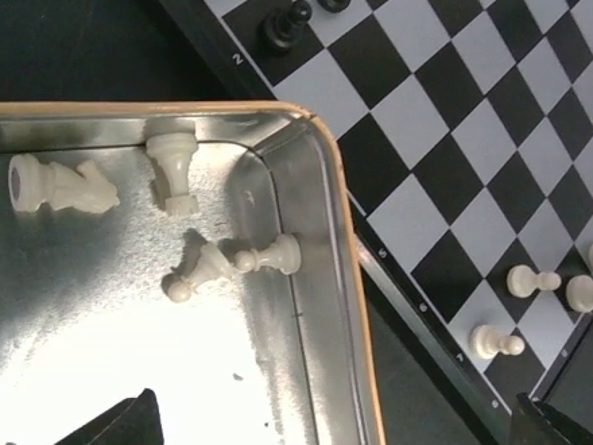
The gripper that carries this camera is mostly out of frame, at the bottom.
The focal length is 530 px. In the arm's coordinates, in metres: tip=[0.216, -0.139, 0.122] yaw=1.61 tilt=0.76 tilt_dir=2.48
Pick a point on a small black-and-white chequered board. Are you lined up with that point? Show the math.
Small black-and-white chequered board: pixel (491, 85)
Where the gripper would land if lowered straight down: (176, 364)
Gap right in the picture: about 0.146 m
Gap up in the picture: about 0.130 m
Picture right, in the arm's axes = (cos(yaw), sin(yaw)) = (cos(1.61), sin(1.61)) = (-0.039, 0.999)
Picture up, in the arm's axes = (-sin(yaw), cos(yaw)) = (-0.999, -0.039)
Move = gap right * picture right + gap up * picture up = 0.146 * (-0.039, 0.999) + 0.130 * (-0.999, -0.039) = (-0.136, 0.141) m
New position = tip + move = (0.216, -0.139) + (-0.136, 0.141) = (0.080, 0.002) m
Distance to move = sqrt((-0.136)^2 + 0.141^2) = 0.196 m
Lined up (within 0.02 m)? 0.196 >= 0.02, so no
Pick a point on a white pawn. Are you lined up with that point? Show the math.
White pawn: pixel (524, 281)
Where the gripper would land if lowered straight down: (176, 364)
Gap right in the picture: about 0.161 m
Gap up in the picture: about 0.033 m
Picture right, in the arm's axes = (cos(yaw), sin(yaw)) = (cos(1.61), sin(1.61)) = (-0.039, 0.999)
Picture up, in the arm's axes = (-sin(yaw), cos(yaw)) = (-0.999, -0.039)
Move = gap right * picture right + gap up * picture up = 0.161 * (-0.039, 0.999) + 0.033 * (-0.999, -0.039) = (-0.039, 0.160) m
New position = tip + move = (0.216, -0.139) + (-0.039, 0.160) = (0.177, 0.021) m
Distance to move = sqrt((-0.039)^2 + 0.160^2) = 0.165 m
Lined up (within 0.02 m)? 0.165 >= 0.02, so no
